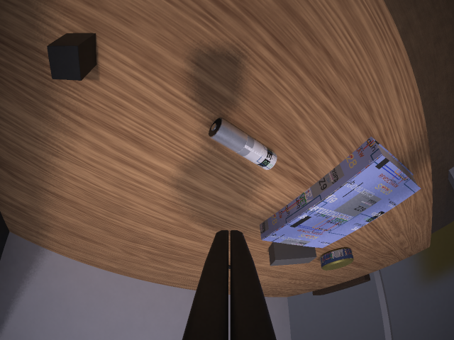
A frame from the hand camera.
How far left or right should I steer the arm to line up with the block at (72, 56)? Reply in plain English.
I'd say 4 inches to the left.
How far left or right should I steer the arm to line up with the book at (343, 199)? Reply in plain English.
I'd say 5 inches to the right.
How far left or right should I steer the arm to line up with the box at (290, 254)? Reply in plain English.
I'd say 4 inches to the right.
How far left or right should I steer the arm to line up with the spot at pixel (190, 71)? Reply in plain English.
I'd say 1 inch to the left.
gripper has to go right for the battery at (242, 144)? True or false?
True.
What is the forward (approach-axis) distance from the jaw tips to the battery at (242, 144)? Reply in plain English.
Close to 4 inches.
